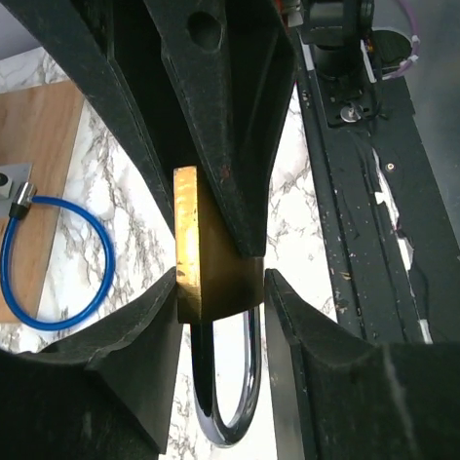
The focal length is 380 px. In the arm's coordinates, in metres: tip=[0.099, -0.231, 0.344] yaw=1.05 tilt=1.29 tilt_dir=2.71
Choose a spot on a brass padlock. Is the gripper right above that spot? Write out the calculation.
Brass padlock: pixel (220, 284)
Spot straight below the gripper: (225, 278)
Offset right in the image ≈ 0.004 m
Offset up in the image ≈ -0.007 m
Image right, in the arm's axes = (cos(yaw), sin(yaw)) = (cos(1.05), sin(1.05)) = (0.498, 0.867)
Image up, in the arm's axes = (-sin(yaw), cos(yaw)) = (-0.867, 0.498)
Move = offset right · image right + offset up · image up = 0.004 · (0.498, 0.867) + (-0.007) · (-0.867, 0.498) = (0.008, 0.000) m
Target = tip + move = (0.099, -0.231) + (0.008, 0.000) = (0.107, -0.231) m
Distance to move = √(0.008² + 0.000²) = 0.008 m
Lined up (within 0.02 m)? 0.008 < 0.02, so yes
